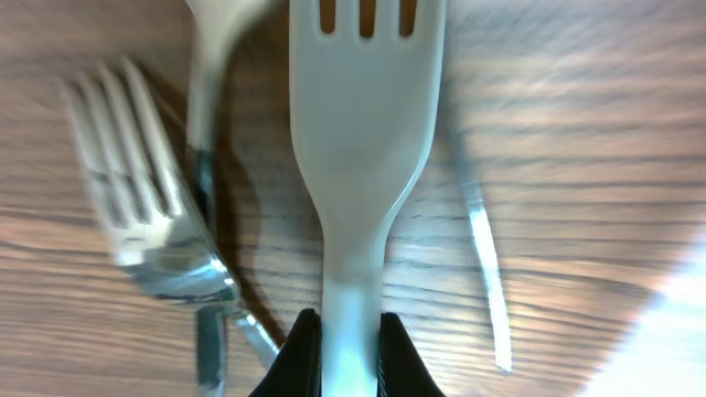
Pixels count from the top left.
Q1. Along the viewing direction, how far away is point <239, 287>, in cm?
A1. 11.1 cm

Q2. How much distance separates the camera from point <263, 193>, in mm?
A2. 94 mm

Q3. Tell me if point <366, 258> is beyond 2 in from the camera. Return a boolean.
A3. true

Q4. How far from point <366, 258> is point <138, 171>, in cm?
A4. 5.7 cm

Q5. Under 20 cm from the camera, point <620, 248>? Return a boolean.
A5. true

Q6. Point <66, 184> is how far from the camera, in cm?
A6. 9.5 cm

